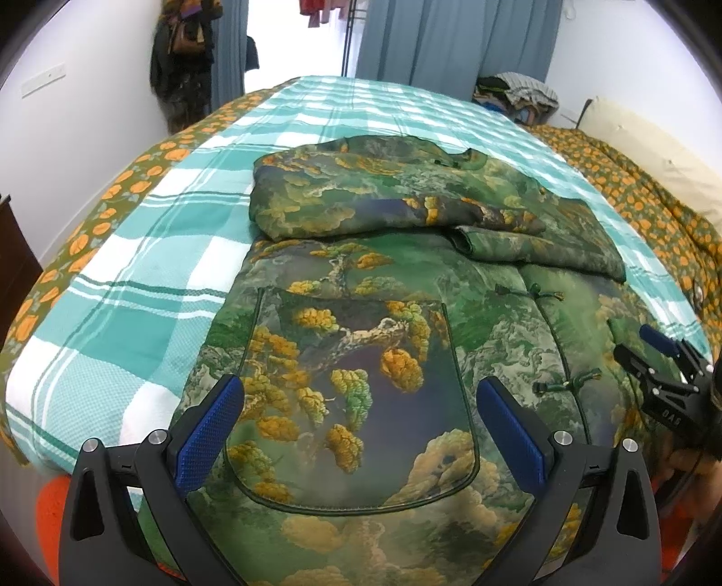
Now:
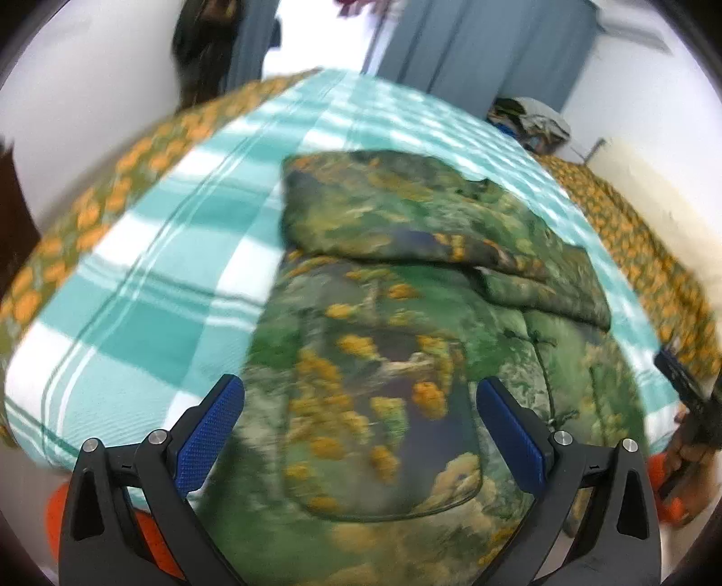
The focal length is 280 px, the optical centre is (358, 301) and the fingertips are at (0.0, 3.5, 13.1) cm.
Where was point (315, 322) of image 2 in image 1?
[271, 299]
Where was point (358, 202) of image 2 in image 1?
[322, 183]
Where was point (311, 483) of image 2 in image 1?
[257, 466]
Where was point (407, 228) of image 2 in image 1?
[372, 198]
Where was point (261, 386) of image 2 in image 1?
[211, 366]
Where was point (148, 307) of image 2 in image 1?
[127, 311]
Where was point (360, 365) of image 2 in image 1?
[321, 338]
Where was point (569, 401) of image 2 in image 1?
[586, 359]
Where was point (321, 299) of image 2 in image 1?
[281, 277]
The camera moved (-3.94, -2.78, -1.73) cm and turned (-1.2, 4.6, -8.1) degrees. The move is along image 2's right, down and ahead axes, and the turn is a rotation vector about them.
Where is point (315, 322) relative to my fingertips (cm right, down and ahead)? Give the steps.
In image 1: (271, 299)
Lens distortion: small
With the camera's turn undone = (271, 299) rotated by (1.2, -4.6, 8.1) degrees = (247, 279)
Disparity in x = 247 - 315 = -68 px
Pixels from centre = 247 - 358 = -111 px
Depth = (focal length * move right - pixels from centre * move ahead) / disparity = (280 * (-3.94) - (-111) * (-1.73)) / (-68) = (-1103.2 - 192.03) / (-68) = -1295.23 / (-68) = 19.0 cm
Right of the camera = (x - centre x) * depth / focal length = (315 - 358) * 19.0 / 280 = -2.9 cm
Down from the camera = (y - centre y) * depth / focal length = (322 - 301) * 19.0 / 280 = 1.4 cm
Offset = (right, down, depth) - fingertips = (-2.9, 1.4, 19.0) - (0.0, 3.5, 13.1) = (-2.9, -2.1, 5.9) cm
Between the fingers? no
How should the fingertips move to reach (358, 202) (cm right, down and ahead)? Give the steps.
In image 1: (322, 183)
Lens distortion: small
With the camera's turn undone = (322, 183) rotated by (1.2, -4.6, 8.1) degrees = (316, 169)
Disparity in x = 316 - 358 = -42 px
Pixels from centre = 316 - 358 = -42 px
Depth = (focal length * move right - pixels from centre * move ahead) / disparity = (280 * (-3.94) - (-42) * (-1.73)) / (-42) = (-1103.2 - 72.66) / (-42) = -1175.86 / (-42) = 28.0 cm
Right of the camera: about 0.0 cm
Down from the camera: about -10.3 cm
Offset = (right, down, depth) - fingertips = (0.0, -10.3, 28.0) - (0.0, 3.5, 13.1) = (0.0, -13.8, 14.9) cm
Between the fingers? no
